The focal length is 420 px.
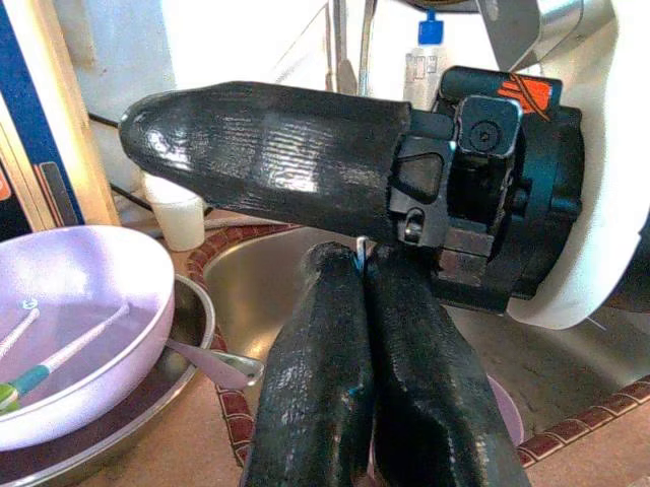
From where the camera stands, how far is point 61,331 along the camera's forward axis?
9.65 inches

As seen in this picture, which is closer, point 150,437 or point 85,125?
point 150,437

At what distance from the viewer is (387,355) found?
6.3 cm

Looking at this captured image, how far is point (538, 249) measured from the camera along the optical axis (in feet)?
0.289

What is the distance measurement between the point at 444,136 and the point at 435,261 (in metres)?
0.027

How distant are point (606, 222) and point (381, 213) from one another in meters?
0.044

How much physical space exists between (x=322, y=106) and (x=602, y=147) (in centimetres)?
5.7

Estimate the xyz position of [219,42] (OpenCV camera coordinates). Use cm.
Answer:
(-11.7, -21.8, 44.0)

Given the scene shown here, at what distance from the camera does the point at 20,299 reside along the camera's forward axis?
0.846ft

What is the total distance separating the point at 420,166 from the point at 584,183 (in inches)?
1.36

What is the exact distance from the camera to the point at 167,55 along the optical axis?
423 mm

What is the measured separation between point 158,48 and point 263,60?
0.111 m

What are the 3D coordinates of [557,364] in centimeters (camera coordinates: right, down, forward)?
(25.9, 13.7, 46.0)

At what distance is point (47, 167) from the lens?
276 mm

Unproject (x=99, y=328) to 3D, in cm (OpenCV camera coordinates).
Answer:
(-13.3, 4.9, 23.7)

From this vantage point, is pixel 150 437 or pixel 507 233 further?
pixel 150 437

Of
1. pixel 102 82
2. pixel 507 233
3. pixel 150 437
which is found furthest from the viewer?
pixel 102 82

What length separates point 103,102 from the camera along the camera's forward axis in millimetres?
411

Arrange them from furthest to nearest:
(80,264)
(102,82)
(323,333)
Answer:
1. (102,82)
2. (80,264)
3. (323,333)

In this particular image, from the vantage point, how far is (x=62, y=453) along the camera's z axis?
0.627 feet

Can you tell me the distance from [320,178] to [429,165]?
2.2 cm

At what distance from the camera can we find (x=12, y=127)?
259mm

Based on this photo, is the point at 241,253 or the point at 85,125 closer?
the point at 85,125
